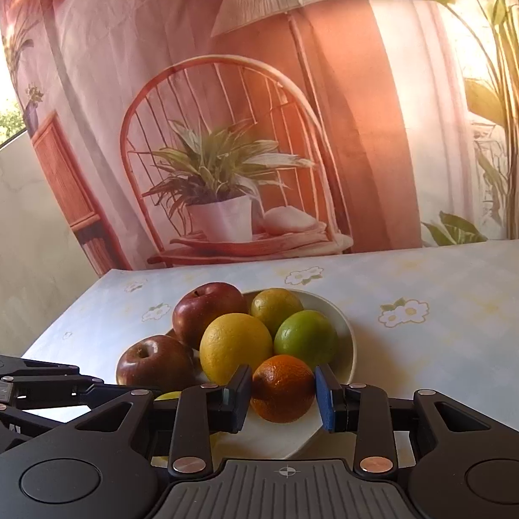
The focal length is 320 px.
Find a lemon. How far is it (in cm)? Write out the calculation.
Location: (235, 338)
Edges: (200, 361), (267, 329)
Span in the image = √((267 − 200)² + (361 − 329)²) = 74 px
Physical span ≈ 5.5 cm
Distance from the camera = focal length × physical span / span in the image = 320 × 5.5 / 74 = 23.8 cm
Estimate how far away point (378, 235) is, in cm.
48.6
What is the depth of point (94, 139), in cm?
52.8
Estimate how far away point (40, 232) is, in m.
0.846
